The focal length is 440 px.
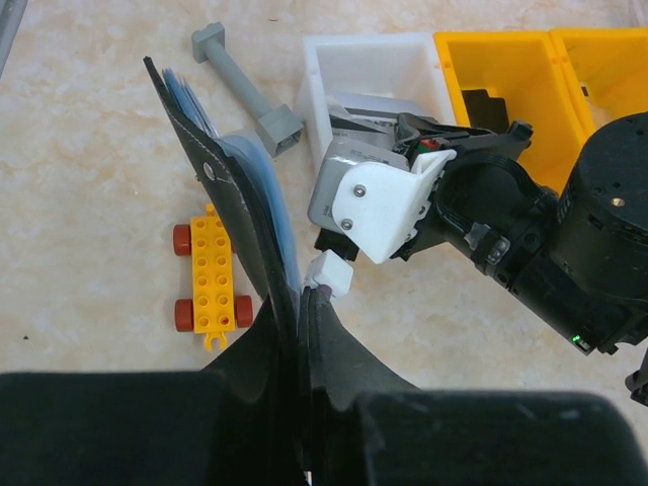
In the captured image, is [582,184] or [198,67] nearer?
[582,184]

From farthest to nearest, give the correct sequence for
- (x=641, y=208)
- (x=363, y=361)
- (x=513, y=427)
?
1. (x=641, y=208)
2. (x=363, y=361)
3. (x=513, y=427)

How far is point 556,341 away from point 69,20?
22.33 inches

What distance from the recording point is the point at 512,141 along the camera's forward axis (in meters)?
0.267

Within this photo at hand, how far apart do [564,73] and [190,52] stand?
35.8 cm

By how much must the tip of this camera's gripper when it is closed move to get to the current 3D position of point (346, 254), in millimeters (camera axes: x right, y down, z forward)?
(20, -13, 75)

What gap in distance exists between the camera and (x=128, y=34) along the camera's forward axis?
1.381ft

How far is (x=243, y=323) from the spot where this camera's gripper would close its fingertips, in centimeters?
21.9

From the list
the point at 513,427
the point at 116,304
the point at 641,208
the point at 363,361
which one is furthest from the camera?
the point at 116,304

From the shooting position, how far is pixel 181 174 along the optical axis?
39.6 cm

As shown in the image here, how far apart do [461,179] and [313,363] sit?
185mm

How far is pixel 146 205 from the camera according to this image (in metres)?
0.382

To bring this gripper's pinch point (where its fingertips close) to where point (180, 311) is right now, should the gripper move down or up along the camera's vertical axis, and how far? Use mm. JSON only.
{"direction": "down", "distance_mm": 35}

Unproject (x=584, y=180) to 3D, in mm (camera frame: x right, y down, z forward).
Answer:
(92, -22, 159)

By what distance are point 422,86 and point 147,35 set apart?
27.5cm

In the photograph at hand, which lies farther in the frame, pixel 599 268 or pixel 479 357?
pixel 479 357

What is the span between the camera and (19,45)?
396 millimetres

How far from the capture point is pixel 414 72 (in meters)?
0.411

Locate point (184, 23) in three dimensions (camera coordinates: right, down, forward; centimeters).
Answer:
(-14.3, -22.4, 43.7)

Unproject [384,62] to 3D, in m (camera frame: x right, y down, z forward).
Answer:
(0.055, -0.166, 0.405)

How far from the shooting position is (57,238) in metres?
0.359

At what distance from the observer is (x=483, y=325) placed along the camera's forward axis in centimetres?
41.9

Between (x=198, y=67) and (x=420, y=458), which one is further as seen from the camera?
(x=198, y=67)

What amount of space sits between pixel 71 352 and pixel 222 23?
348mm

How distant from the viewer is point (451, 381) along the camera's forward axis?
1.307 feet

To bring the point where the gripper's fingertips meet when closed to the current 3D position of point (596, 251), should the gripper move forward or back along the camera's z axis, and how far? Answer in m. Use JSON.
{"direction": "forward", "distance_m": 0.020}

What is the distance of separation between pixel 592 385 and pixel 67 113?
0.554m
